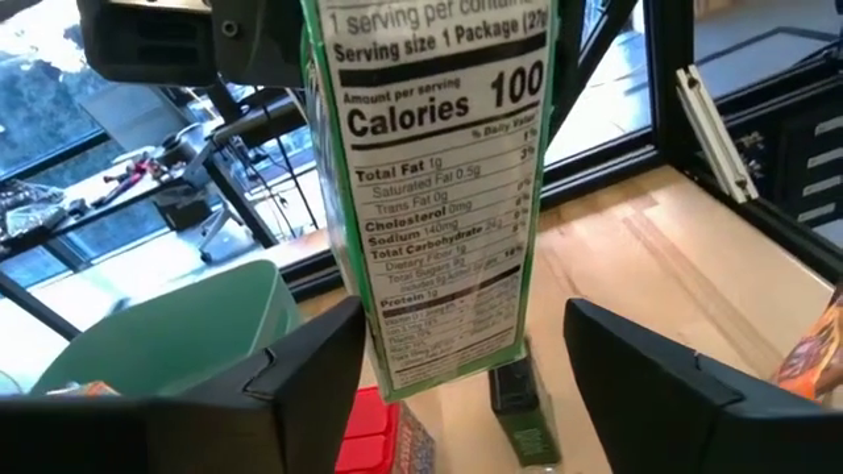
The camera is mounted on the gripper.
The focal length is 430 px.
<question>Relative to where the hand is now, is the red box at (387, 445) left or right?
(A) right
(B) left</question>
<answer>(B) left</answer>
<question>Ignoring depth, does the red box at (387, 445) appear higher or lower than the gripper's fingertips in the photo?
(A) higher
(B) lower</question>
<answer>(B) lower</answer>
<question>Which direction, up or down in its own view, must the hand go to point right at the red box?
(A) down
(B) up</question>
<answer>(A) down</answer>
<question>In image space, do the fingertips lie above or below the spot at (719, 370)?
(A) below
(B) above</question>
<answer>(B) above</answer>
